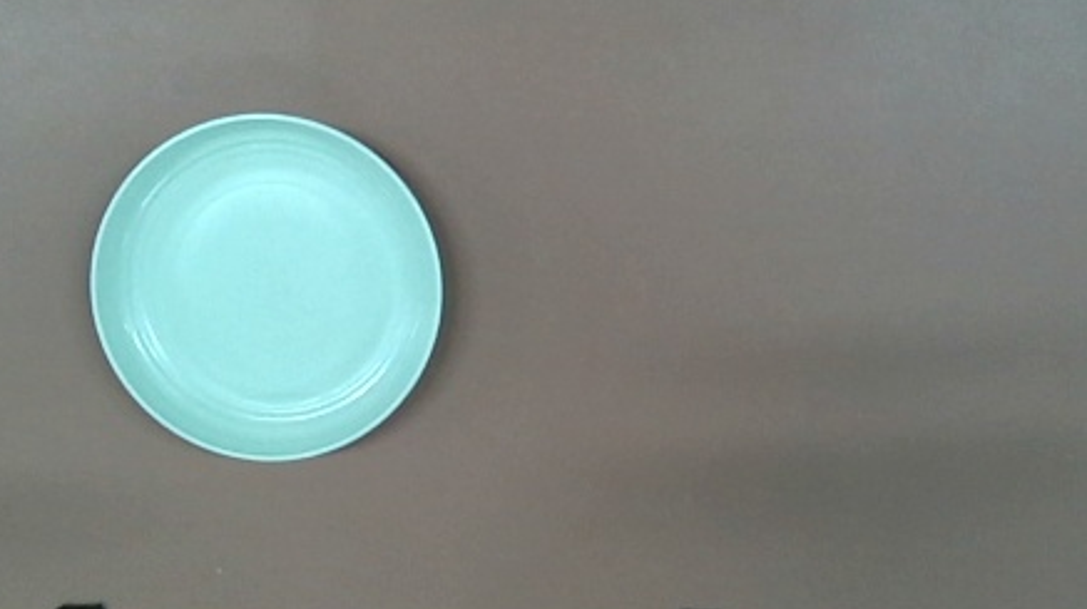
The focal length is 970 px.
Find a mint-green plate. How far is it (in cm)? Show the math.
Pixel: (264, 267)
Endpoints: (93, 288), (441, 288)
Size in the image = 441 - 93 = 348 px
Real size ≈ 19.8 cm
Distance from the camera = focal length × real size / size in the image = 970 × 19.8 / 348 = 55.2 cm
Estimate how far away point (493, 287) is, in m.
0.57
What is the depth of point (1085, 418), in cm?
58.3
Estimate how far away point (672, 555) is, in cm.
59.5
